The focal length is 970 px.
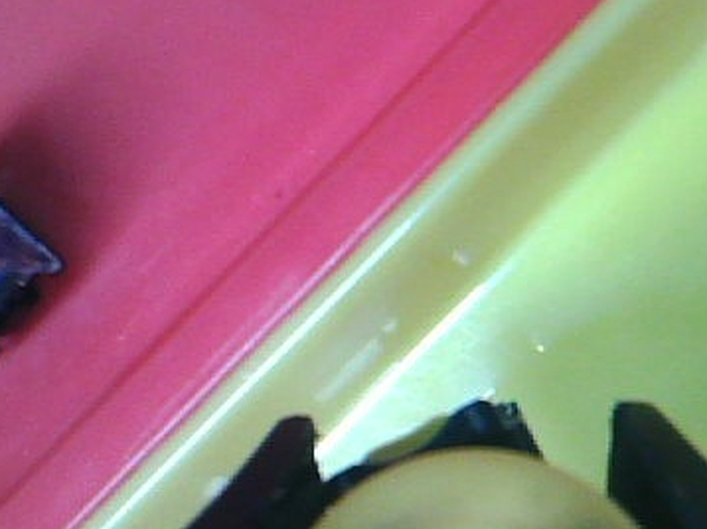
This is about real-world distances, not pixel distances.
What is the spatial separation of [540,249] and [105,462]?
0.302ft

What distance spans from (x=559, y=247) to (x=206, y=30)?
0.303 feet

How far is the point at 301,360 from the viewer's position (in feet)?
0.604

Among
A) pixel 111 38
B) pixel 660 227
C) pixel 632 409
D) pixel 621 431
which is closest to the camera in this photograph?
pixel 621 431

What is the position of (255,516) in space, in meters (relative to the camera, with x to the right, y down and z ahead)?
(-0.009, 0.023, 0.093)

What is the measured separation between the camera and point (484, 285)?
0.196 metres

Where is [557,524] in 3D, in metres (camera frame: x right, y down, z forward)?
(0.018, 0.023, 0.086)

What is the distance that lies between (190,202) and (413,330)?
0.193 feet

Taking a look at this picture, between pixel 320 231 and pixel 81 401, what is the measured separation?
0.260 feet

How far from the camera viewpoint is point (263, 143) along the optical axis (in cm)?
21.3

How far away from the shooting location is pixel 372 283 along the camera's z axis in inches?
7.02

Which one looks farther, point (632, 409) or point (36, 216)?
point (36, 216)

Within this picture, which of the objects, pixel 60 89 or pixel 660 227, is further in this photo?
pixel 60 89

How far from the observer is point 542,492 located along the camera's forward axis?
8.8cm

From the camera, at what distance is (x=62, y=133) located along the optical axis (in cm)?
22.9

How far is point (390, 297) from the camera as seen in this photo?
7.25 inches

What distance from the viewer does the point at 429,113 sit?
0.171 m

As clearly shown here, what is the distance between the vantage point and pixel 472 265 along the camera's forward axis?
0.631ft

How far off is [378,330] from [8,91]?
0.109 meters

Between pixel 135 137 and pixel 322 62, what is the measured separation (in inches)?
1.83

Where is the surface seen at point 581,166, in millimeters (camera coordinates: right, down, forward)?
(45, -19, 188)

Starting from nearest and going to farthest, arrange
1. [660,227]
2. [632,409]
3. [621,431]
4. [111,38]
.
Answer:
[621,431], [632,409], [660,227], [111,38]

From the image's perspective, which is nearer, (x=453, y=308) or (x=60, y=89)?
(x=453, y=308)
